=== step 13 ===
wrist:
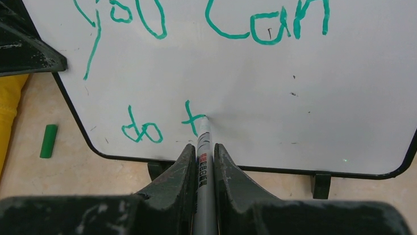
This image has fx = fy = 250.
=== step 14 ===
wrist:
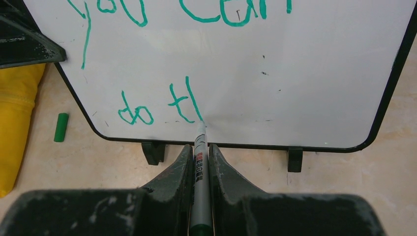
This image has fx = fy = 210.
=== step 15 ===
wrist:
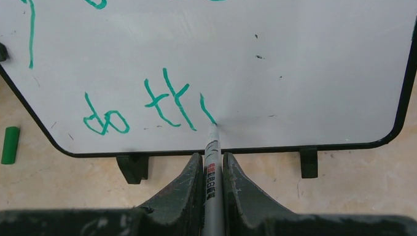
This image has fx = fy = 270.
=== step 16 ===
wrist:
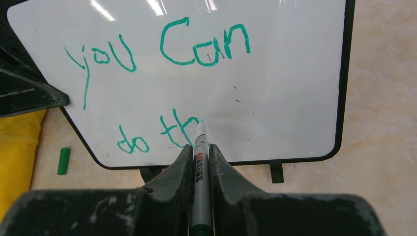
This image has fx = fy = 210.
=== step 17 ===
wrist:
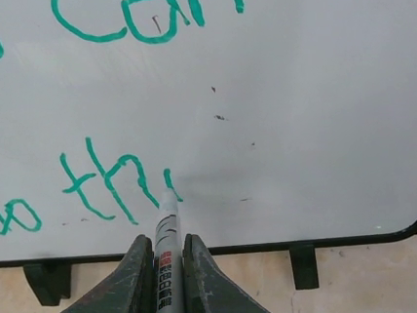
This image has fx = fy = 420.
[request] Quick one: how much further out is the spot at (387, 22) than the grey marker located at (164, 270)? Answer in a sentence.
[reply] The camera's distance to the spot at (387, 22) is greater than its distance to the grey marker located at (164, 270) by 5.7 cm.
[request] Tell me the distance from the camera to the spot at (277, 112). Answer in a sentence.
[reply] The spot at (277, 112) appears at a camera distance of 18.8 cm.
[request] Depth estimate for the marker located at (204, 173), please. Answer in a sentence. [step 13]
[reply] As far as I can tell, the marker located at (204, 173) is 11.6 cm from the camera.
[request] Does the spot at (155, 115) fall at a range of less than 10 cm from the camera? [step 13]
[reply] No
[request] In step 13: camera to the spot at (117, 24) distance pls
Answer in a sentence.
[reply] The spot at (117, 24) appears at a camera distance of 18.5 cm.
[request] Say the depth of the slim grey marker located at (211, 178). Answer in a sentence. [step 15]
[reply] From where the picture was taken, the slim grey marker located at (211, 178) is about 11.7 cm away.
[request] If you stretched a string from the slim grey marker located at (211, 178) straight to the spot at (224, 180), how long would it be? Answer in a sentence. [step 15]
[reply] The estimated distance from the spot at (224, 180) to the slim grey marker located at (211, 178) is 0.6 cm.
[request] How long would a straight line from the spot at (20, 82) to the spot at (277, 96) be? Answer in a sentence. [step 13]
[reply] The distance of the spot at (20, 82) from the spot at (277, 96) is about 34.6 cm.
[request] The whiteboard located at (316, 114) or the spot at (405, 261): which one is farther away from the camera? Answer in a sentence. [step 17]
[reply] Depth comparison of the whiteboard located at (316, 114) and the spot at (405, 261): the farther is the spot at (405, 261).
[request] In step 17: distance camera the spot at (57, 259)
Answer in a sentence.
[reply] In camera coordinates, the spot at (57, 259) has a depth of 25.2 cm.
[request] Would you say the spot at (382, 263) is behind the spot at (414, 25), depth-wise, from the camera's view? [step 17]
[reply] Yes
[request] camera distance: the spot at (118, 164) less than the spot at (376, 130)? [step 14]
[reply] No
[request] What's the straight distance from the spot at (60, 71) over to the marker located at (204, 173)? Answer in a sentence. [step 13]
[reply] The distance of the spot at (60, 71) from the marker located at (204, 173) is about 17.7 cm.
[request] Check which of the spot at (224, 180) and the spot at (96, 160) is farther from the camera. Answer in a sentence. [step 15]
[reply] Of the spot at (224, 180) and the spot at (96, 160), the one sitting further away is the spot at (96, 160).
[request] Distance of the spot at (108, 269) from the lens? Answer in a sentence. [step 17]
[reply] Measured from the camera, the spot at (108, 269) is 27.2 cm away.
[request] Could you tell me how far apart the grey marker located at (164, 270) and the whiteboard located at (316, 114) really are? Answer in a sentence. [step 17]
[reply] From the grey marker located at (164, 270) to the whiteboard located at (316, 114) it is 10.9 cm.
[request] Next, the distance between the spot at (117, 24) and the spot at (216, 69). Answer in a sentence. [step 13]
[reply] Measured in 3D, the distance from the spot at (117, 24) to the spot at (216, 69) is 8.2 cm.
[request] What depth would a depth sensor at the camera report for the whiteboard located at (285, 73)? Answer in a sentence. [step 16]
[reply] The distance between the lens and the whiteboard located at (285, 73) is 18.1 cm.
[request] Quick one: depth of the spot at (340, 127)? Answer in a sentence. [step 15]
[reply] The scene depth at the spot at (340, 127) is 18.7 cm.
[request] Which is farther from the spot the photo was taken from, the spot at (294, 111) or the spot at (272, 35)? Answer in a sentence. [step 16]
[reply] Of the spot at (294, 111) and the spot at (272, 35), the more distant from the viewpoint is the spot at (294, 111).
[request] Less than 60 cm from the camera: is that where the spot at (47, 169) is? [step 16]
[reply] Yes
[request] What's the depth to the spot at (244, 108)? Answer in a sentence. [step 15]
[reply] Looking through the camera, the spot at (244, 108) is about 19.4 cm away.
